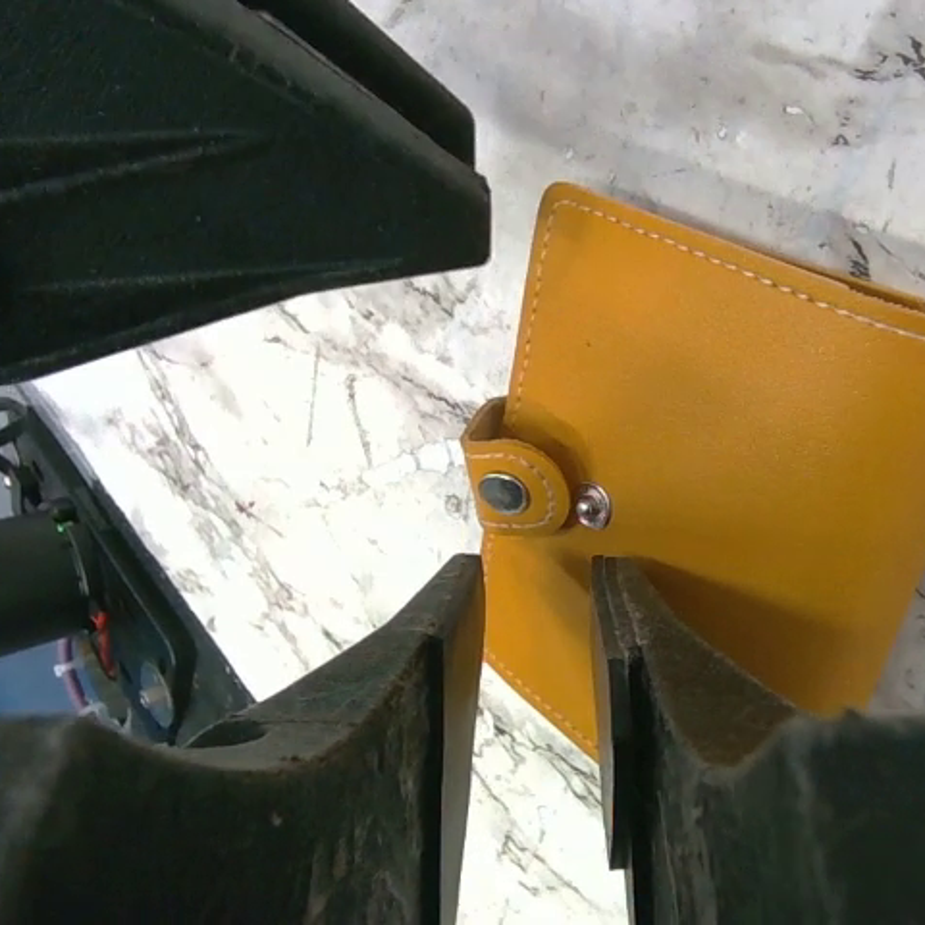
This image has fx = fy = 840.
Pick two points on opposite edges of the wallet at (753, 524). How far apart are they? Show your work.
Actual span ≈ 8.3 cm
Edge pixels: (467, 429), (917, 579)
Span in pixels = √((917 − 467)² + (579 − 429)²) = 474 px
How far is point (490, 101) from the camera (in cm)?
17.3
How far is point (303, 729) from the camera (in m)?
0.072
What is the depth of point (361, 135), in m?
0.109
